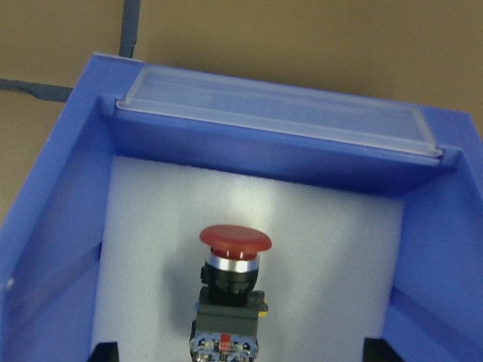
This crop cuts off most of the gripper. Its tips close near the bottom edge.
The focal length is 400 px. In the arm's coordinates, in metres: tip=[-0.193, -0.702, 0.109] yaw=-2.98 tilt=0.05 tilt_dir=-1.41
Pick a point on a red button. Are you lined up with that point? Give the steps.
Red button: at (231, 241)
Spot straight below the gripper: (233, 314)
Error right in the picture ≈ -0.001 m
Error up in the picture ≈ 0.039 m
Picture right, in the arm's axes = (cos(yaw), sin(yaw)) = (cos(-2.98), sin(-2.98)) = (-0.987, -0.161)
Picture up, in the arm's axes = (-sin(yaw), cos(yaw)) = (0.161, -0.987)
Move = error right × picture right + error up × picture up = -0.001 × (-0.987, -0.161) + 0.039 × (0.161, -0.987) = (0.007, -0.038) m
New position = tip + move = (-0.193, -0.702) + (0.007, -0.038) = (-0.186, -0.740) m
Distance to move = √(0.007² + (-0.038)²) = 0.039 m
Lined up (within 0.02 m)? 0.039 ≥ 0.02, so no
